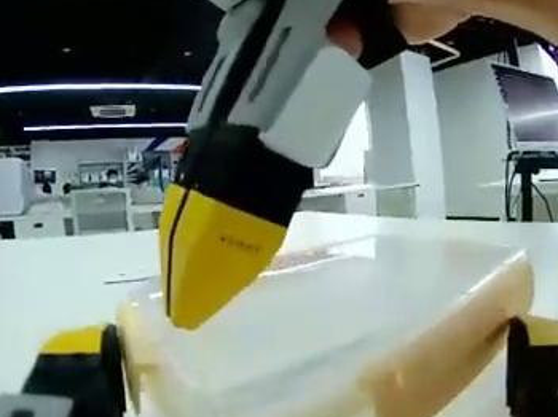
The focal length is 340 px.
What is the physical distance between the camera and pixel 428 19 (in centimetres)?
12.7

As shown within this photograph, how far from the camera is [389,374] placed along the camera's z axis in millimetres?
80

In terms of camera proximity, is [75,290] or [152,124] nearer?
[75,290]

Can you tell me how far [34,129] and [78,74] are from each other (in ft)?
5.915

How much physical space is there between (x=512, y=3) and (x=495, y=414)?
0.193 metres

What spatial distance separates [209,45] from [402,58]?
94.56 inches

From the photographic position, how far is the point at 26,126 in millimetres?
4499

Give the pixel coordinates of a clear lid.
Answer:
(337, 307)

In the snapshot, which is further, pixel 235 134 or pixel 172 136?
pixel 172 136

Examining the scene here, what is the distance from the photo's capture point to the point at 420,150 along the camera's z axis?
3787 mm

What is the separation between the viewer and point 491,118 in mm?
3685

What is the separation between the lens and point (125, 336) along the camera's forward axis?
0.335 feet

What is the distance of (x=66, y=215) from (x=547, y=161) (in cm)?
243.3

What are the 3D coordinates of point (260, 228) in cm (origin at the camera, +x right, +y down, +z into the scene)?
(-0.5, 0.6, 9.5)

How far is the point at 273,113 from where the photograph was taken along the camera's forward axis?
0.084 metres

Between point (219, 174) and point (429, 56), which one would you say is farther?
point (429, 56)

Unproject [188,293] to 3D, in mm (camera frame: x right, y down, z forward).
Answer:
(-28, 27, 101)

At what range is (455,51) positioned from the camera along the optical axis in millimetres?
3773
